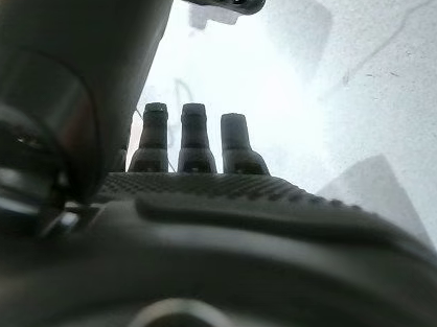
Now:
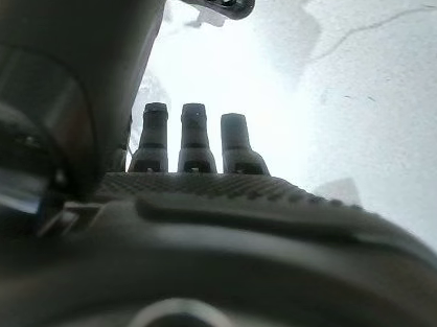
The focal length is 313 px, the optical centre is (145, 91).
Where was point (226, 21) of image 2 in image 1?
[238, 17]
